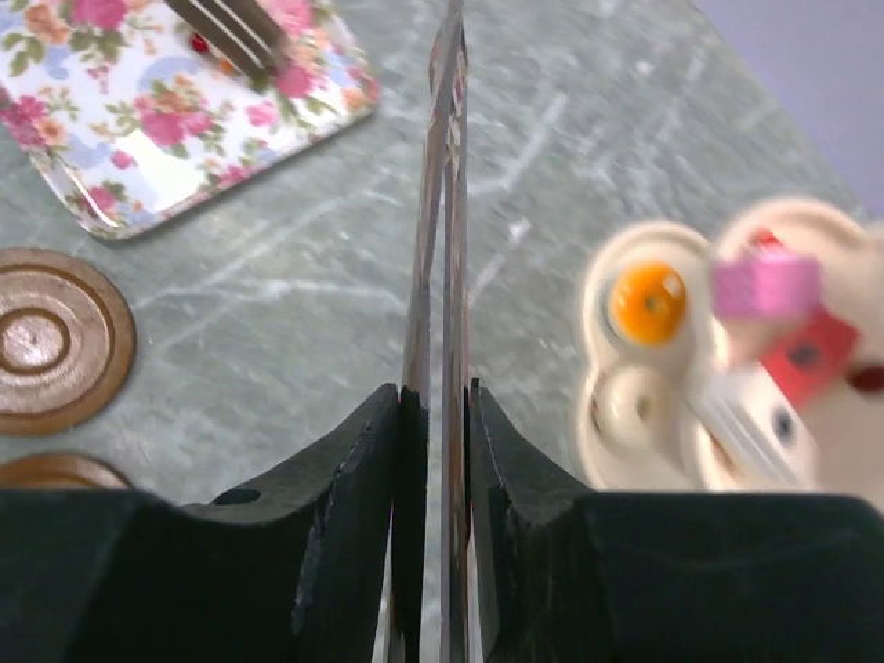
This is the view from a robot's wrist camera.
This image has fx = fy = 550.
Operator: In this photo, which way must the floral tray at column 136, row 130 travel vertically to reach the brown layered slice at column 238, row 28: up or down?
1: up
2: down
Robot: 1: up
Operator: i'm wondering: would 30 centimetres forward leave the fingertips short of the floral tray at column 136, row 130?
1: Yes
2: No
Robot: 2: No
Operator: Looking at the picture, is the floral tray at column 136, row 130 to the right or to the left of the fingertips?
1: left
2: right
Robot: 1: left
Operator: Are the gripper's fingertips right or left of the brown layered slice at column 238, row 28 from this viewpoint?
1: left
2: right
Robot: 2: right
